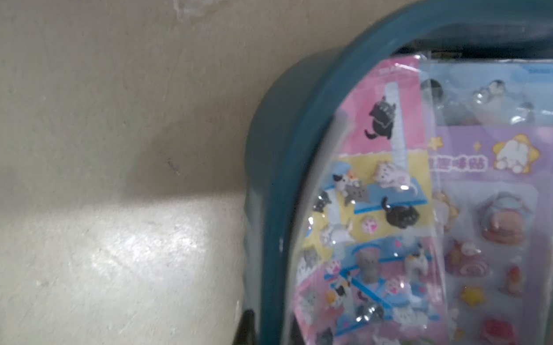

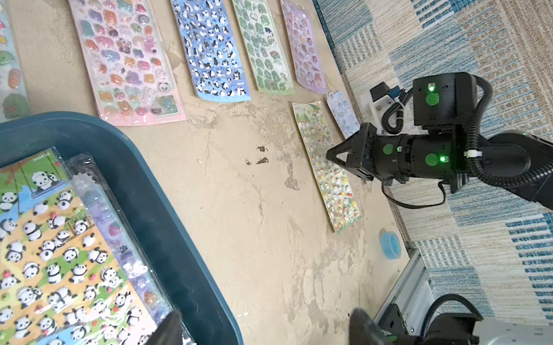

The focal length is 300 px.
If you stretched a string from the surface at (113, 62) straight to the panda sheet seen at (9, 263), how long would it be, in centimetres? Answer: ~19.0 centimetres
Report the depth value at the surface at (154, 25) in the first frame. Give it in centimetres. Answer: Estimated at 10.1 centimetres.
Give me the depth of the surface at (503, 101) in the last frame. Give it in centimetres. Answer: 57.5 centimetres.
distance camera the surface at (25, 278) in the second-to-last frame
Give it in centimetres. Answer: Somewhere near 11.5 centimetres.
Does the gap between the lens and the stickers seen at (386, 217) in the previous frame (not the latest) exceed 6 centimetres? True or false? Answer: True
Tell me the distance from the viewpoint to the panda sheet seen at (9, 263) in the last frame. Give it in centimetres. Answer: It's roughly 20.0 centimetres from the lens.
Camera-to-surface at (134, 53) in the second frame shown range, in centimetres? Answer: Estimated at 31.6 centimetres.
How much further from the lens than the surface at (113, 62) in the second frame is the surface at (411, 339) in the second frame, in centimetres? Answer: Looks like 15.5 centimetres.
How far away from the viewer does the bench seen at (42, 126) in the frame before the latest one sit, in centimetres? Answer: About 10.1 centimetres.
